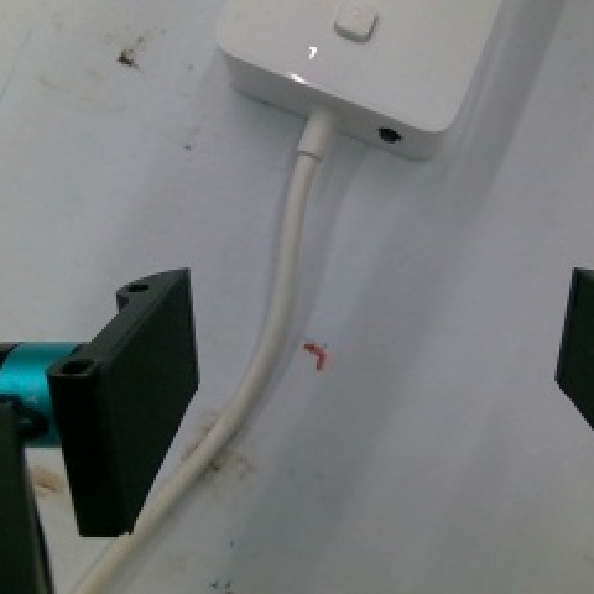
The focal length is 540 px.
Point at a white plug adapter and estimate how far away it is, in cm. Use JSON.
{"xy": [370, 58], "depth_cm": 17.8}
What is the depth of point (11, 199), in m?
0.206
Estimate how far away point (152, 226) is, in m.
0.205
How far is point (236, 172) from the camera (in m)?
0.206
